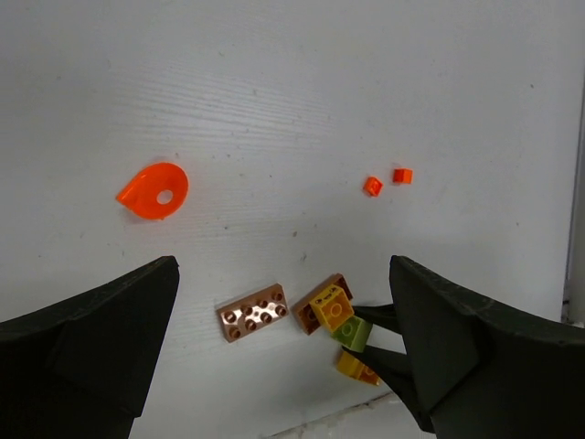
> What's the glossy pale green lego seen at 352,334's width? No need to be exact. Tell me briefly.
About 1 inch.
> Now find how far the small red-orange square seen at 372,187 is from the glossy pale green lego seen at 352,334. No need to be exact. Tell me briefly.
Looks like 6 inches.
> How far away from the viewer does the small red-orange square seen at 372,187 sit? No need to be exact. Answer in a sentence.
The camera is 15 inches from the small red-orange square seen at 372,187.
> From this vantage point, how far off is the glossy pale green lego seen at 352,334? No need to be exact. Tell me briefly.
Looks like 14 inches.
